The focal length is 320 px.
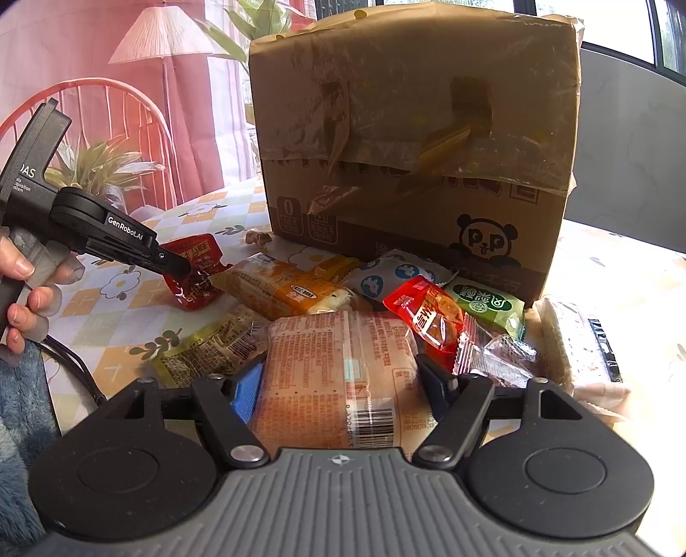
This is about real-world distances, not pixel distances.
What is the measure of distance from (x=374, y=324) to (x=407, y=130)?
15.0 cm

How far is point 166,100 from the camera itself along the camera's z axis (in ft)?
1.57

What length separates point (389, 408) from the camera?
10.4 cm

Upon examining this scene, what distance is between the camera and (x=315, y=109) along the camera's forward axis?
0.25 meters

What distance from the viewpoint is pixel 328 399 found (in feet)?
0.35

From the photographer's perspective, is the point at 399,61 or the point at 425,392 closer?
the point at 425,392

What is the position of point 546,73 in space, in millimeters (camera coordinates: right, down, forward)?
(124, -127, 131)

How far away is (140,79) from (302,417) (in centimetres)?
63.3

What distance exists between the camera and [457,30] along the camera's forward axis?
14.6 cm

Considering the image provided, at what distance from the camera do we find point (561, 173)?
0.524 feet

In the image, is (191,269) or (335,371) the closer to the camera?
(335,371)

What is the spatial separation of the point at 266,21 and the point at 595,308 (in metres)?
0.86

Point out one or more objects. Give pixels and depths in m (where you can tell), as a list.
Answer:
- clear-wrapped sweet (501, 355)
- fluffy blue sleeve (16, 420)
- gold-brown pouch (214, 347): 0.208 m
- long orange bread packet (291, 291): 0.215 m
- wafer pack (575, 342): 0.156 m
- shiny red packet (428, 317): 0.176 m

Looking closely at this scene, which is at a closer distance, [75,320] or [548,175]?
[548,175]

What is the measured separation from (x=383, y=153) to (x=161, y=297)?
239 mm

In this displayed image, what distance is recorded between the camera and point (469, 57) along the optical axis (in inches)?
6.04

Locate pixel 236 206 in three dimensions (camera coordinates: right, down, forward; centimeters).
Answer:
(-16.8, -12.7, 49.4)

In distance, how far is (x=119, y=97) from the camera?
396 mm
